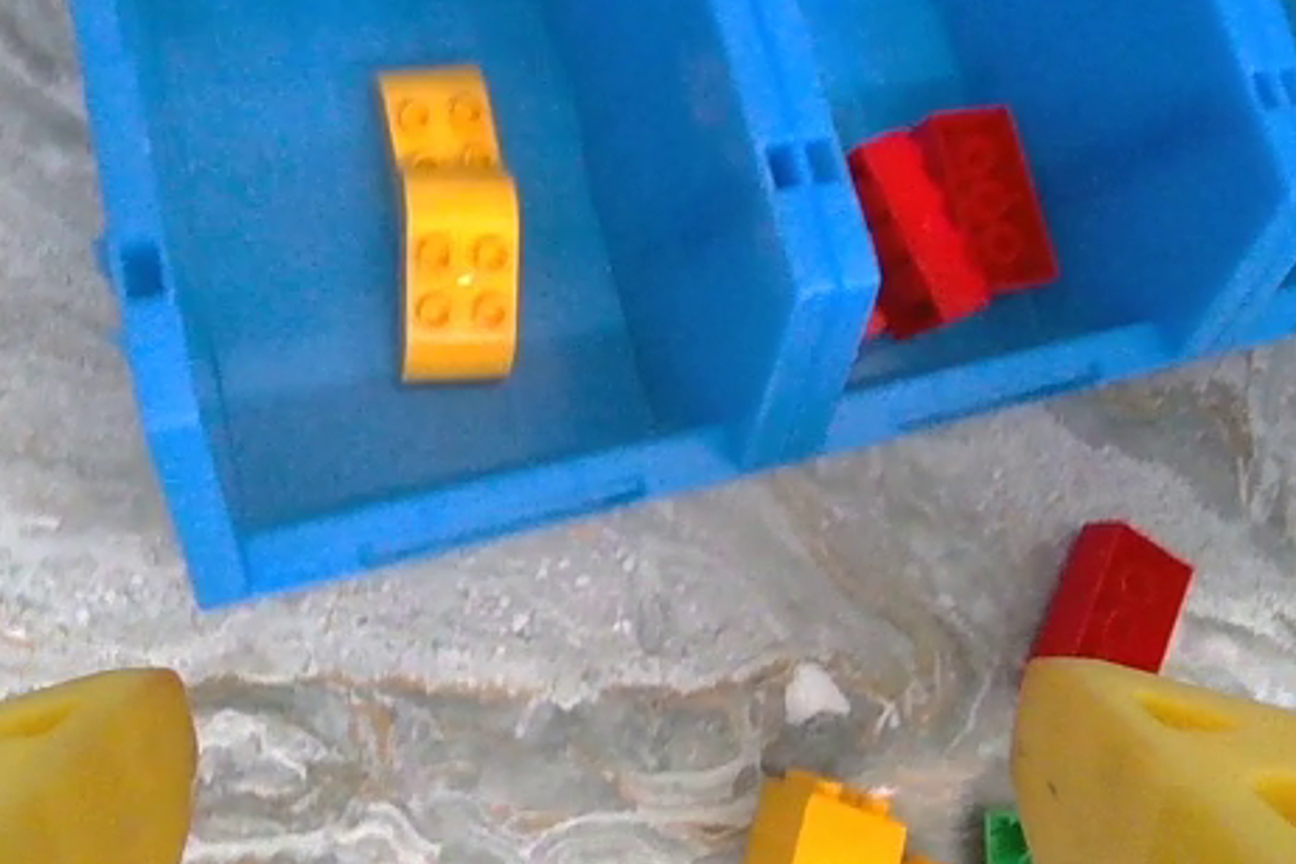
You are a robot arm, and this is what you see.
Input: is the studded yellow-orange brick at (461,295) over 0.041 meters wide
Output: No
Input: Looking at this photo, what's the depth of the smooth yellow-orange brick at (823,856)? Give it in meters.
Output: Approximately 0.302 meters.
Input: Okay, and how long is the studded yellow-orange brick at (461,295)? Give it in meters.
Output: My estimate is 0.060 meters.
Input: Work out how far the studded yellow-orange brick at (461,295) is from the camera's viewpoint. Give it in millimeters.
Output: That's 311 millimeters.
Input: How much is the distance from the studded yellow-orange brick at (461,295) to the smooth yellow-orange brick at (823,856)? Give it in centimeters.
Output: Roughly 18.5 centimeters in a straight line.
